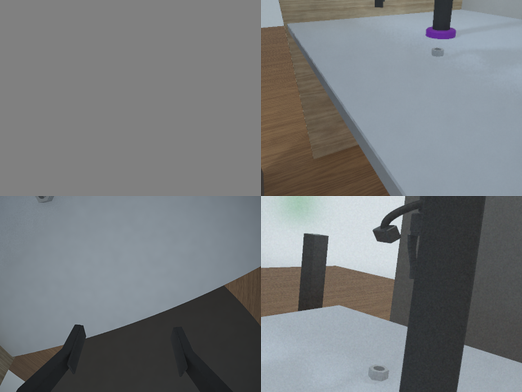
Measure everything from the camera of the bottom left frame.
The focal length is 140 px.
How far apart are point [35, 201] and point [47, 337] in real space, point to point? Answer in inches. 11.9 in.
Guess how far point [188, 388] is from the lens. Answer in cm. 29.5 cm.
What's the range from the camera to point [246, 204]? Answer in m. 0.132 m.
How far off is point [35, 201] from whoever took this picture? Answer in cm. 14.0 cm.
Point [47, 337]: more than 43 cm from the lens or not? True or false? False.
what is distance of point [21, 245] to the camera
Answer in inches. 6.9 in.
